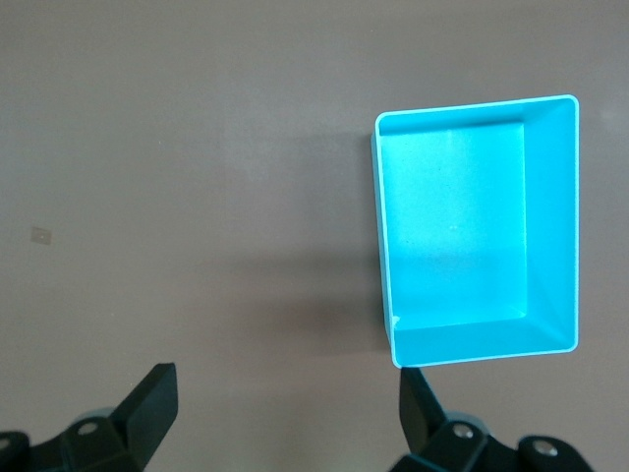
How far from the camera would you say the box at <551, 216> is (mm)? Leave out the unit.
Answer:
503
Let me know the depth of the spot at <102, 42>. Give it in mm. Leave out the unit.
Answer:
523
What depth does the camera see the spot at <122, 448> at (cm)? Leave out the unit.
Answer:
10.3
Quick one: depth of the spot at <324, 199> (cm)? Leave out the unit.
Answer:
55.7
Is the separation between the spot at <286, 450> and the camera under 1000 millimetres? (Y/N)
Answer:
Y
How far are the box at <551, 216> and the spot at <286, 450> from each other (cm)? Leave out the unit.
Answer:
53.2
